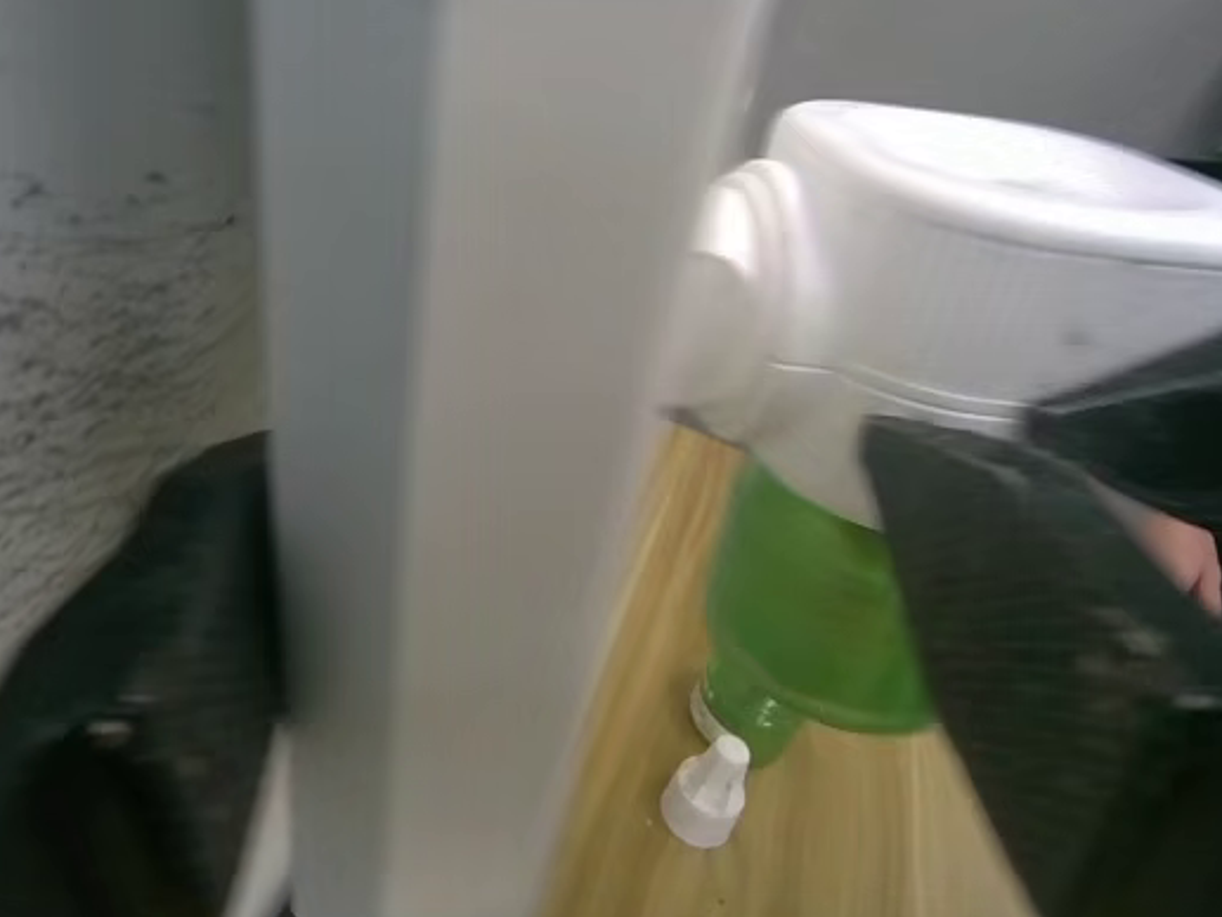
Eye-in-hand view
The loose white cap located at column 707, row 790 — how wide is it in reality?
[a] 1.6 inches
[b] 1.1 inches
[b]
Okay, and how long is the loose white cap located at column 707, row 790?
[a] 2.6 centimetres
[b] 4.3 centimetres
[b]
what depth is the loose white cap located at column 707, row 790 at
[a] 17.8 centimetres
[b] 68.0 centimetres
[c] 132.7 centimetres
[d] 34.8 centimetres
[d]
